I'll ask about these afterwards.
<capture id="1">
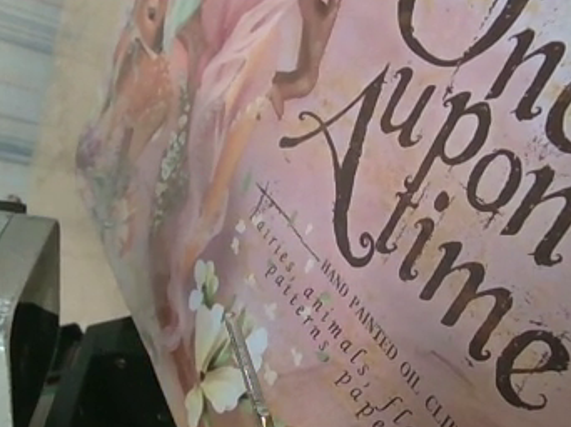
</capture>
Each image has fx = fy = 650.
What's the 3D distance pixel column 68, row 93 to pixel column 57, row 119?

Around 32 millimetres

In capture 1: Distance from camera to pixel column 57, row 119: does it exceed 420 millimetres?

Yes

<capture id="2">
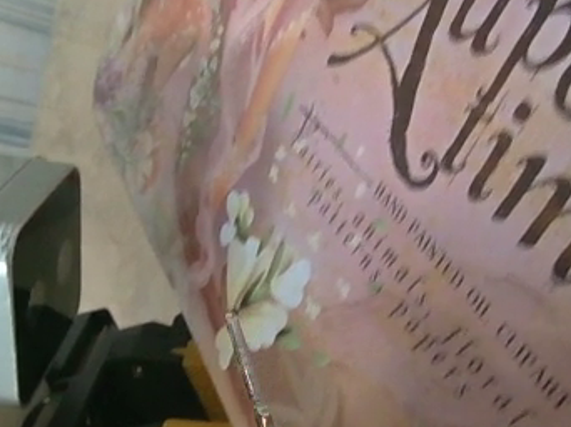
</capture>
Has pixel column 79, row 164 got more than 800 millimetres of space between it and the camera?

No

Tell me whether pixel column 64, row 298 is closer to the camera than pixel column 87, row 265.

Yes

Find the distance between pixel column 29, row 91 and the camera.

Around 678 millimetres

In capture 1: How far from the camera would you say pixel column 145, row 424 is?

Around 190 millimetres

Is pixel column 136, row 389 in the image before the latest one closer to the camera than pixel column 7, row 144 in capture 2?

Yes

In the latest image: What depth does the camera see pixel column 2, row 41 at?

Around 654 millimetres

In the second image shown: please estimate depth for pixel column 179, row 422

Around 150 millimetres

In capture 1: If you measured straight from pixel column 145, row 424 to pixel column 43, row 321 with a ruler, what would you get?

Around 60 millimetres

